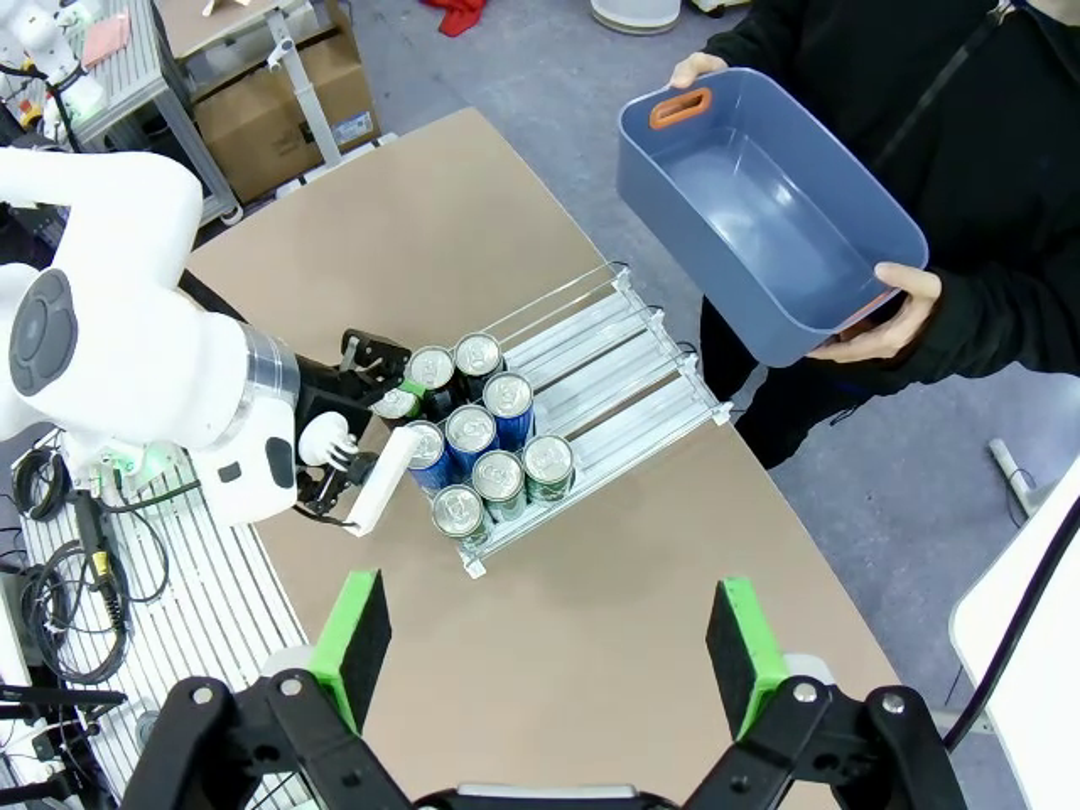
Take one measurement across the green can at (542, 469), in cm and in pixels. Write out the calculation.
Physical size ≈ 4.6 cm
Opposite edges: (525, 471), (572, 466)
Apparent size = sqrt((572 - 525)^2 + (471 - 466)^2) = 47 px
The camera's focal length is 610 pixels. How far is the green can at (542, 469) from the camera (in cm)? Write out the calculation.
Distance = focal length * physical size / apparent size = 610 * 4.6 / 47 = 59.7 cm
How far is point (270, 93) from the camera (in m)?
1.656
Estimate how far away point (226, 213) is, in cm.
184.0
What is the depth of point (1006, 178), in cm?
41.1
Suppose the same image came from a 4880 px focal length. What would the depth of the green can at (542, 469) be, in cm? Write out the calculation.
Distance = focal length * physical size / apparent size = 4880 * 4.6 / 47 = 477.6 cm
